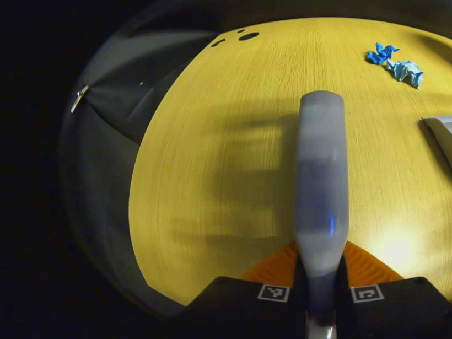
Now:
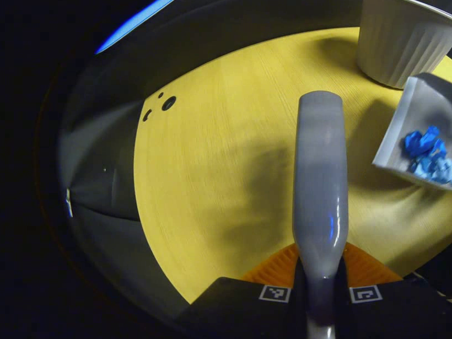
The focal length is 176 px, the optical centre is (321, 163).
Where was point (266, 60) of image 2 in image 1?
[368, 34]
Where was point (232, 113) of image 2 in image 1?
[328, 62]
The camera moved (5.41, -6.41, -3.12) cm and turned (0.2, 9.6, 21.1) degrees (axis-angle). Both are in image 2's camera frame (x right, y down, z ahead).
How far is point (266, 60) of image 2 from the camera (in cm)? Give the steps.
Same point in image 1: (368, 34)
Lens distortion: too large to triangulate
Depth by eye ≈ 30.0 cm
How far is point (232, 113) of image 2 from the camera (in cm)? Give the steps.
Same point in image 1: (328, 62)
Lens distortion: too large to triangulate
Depth by eye ≈ 24.7 cm
